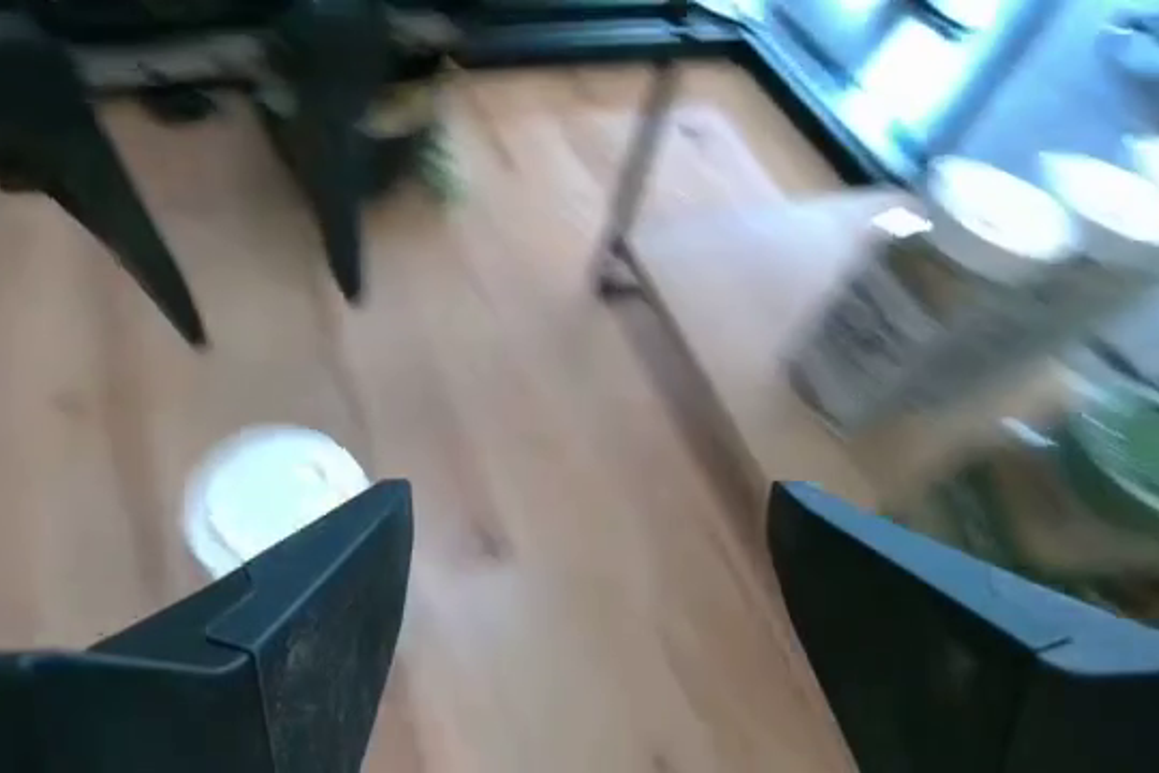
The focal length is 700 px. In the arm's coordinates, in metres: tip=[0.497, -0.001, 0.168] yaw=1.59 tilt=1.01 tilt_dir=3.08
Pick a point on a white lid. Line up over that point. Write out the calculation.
White lid: pixel (280, 473)
Spot straight below the gripper: (491, 733)
Offset right in the picture ≈ -0.067 m
Offset up in the picture ≈ 0.039 m
Picture right, in the arm's axes = (cos(yaw), sin(yaw)) = (cos(1.59), sin(1.59)) = (-0.019, 1.000)
Picture up, in the arm's axes = (-sin(yaw), cos(yaw)) = (-1.000, -0.019)
Move = offset right · picture right + offset up · picture up = -0.067 · (-0.019, 1.000) + 0.039 · (-1.000, -0.019) = (-0.038, -0.068) m
Goal = tip + move = (0.497, -0.001) + (-0.038, -0.068) = (0.459, -0.069) m
Distance to move = √((-0.038)² + (-0.068)²) = 0.078 m
Lined up before the move (within 0.02 m)? 0.078 ≥ 0.02, so no
